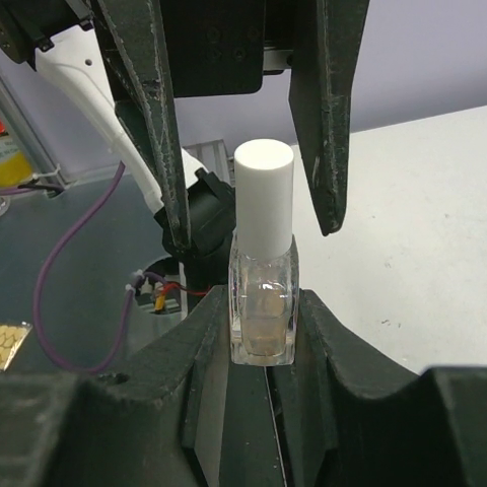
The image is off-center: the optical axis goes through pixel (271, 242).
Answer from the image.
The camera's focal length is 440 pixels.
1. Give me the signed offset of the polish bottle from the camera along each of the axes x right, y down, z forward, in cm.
(-0.2, 1.8, 12.5)
